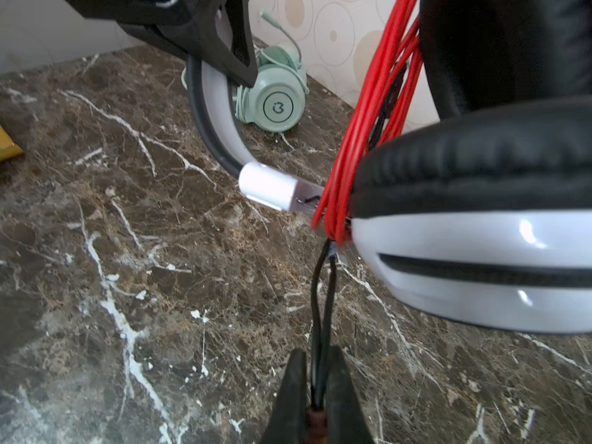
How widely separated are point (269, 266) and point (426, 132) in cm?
29.3

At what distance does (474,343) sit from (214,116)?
1.305ft

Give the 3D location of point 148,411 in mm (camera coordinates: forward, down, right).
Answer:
(246, 165, -136)

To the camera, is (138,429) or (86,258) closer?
(138,429)

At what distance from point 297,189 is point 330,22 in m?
0.540

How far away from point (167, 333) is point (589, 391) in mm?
548

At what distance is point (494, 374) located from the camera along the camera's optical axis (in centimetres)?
30.3

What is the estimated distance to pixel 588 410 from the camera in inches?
11.59

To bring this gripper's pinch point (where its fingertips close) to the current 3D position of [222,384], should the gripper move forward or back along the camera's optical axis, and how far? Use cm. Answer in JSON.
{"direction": "forward", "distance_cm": 16.8}

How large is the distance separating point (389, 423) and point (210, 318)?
223 millimetres

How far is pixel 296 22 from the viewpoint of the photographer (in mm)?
561

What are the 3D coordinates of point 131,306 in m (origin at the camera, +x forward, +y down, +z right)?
(0.289, 0.086, -0.177)

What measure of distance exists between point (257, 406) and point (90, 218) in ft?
0.955

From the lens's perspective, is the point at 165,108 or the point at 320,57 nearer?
the point at 165,108

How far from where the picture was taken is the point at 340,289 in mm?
332

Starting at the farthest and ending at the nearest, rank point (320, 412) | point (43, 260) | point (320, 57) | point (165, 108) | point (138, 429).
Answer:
point (320, 57), point (165, 108), point (43, 260), point (138, 429), point (320, 412)

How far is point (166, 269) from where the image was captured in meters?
0.315

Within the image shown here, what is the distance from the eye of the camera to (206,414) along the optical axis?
24.9 centimetres

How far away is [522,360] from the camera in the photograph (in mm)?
316

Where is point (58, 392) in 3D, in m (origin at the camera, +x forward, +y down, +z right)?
(0.246, 0.144, -0.213)

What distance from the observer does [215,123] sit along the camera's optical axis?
0.143m

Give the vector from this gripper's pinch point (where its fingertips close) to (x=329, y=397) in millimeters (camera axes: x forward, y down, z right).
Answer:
(-25, -4, 2)

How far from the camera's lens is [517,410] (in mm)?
284

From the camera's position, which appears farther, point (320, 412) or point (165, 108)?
point (165, 108)

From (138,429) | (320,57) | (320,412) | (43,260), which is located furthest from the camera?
(320,57)

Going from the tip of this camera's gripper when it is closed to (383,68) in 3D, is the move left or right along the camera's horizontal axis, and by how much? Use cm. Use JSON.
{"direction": "right", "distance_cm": 2.5}

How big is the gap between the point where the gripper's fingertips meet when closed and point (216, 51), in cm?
14.9
